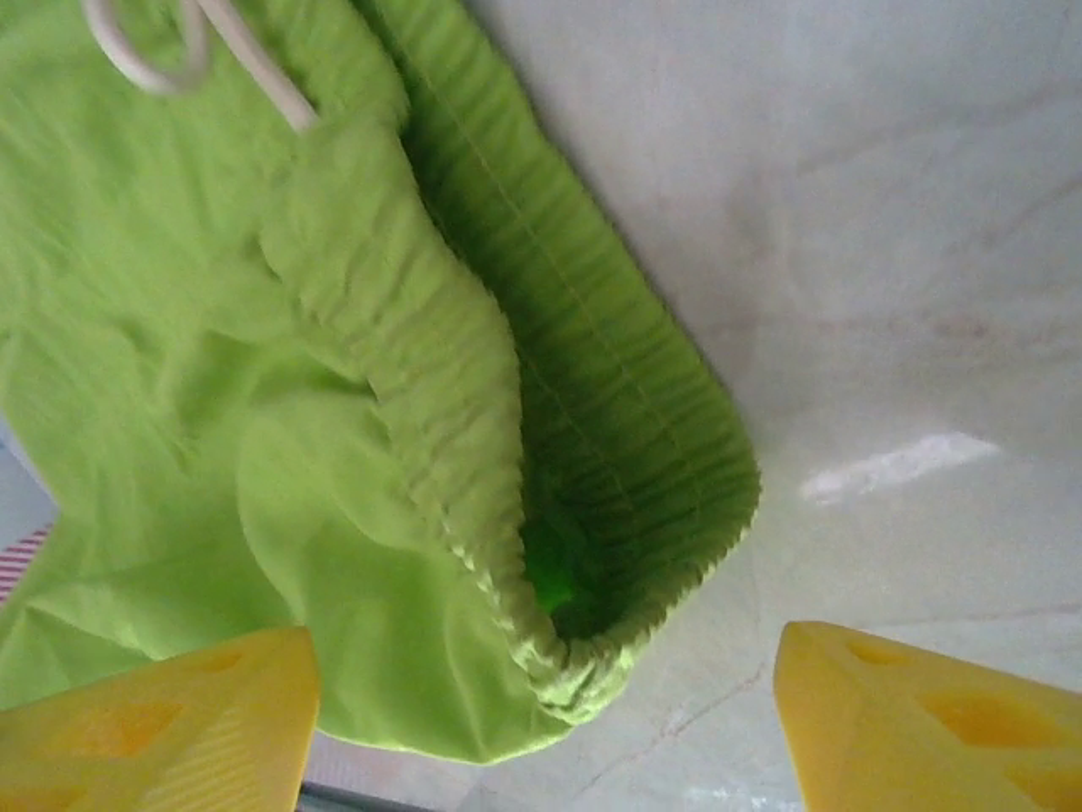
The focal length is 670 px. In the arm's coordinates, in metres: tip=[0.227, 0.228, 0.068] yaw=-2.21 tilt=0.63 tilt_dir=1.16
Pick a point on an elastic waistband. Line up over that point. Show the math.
Elastic waistband: pixel (628, 508)
Going straight down, the gripper lands at: (552, 647)
Gap right in the picture ≈ -0.012 m (measured in the arm's xy plane; from this camera angle, the point appears right of the landing spot)
Gap up in the picture ≈ -0.014 m (measured in the arm's xy plane; from this camera angle, the point appears above the landing spot)
Picture right, in the arm's axes = (cos(yaw), sin(yaw)) = (cos(-2.21), sin(-2.21)) = (-0.597, -0.803)
Picture up, in the arm's axes = (-sin(yaw), cos(yaw)) = (0.803, -0.597)
Move = gap right * picture right + gap up * picture up = -0.012 * (-0.597, -0.803) + (-0.014) * (0.803, -0.597) = (-0.004, 0.018) m
Goal = tip + move = (0.227, 0.228) + (-0.004, 0.018) = (0.223, 0.246) m
Length of the move = sqrt((-0.004)^2 + 0.018^2) = 0.018 m
Lined up to begin with (within 0.02 m)? 0.018 < 0.02, so yes
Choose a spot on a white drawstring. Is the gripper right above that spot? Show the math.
White drawstring: pixel (196, 49)
Going straight down, the gripper lands at: (552, 647)
Gap right in the picture ≈ -0.095 m
Gap up in the picture ≈ 0.069 m
Picture right, in the arm's axes = (cos(yaw), sin(yaw)) = (cos(-2.21), sin(-2.21)) = (-0.597, -0.803)
Picture up, in the arm's axes = (-sin(yaw), cos(yaw)) = (0.803, -0.597)
Move = gap right * picture right + gap up * picture up = -0.095 * (-0.597, -0.803) + 0.069 * (0.803, -0.597) = (0.112, 0.035) m
Goal = tip + move = (0.227, 0.228) + (0.112, 0.035) = (0.339, 0.263) m
Length of the move = sqrt(0.112^2 + 0.035^2) = 0.117 m
Lined up (within 0.02 m)? 0.117 >= 0.02, so no
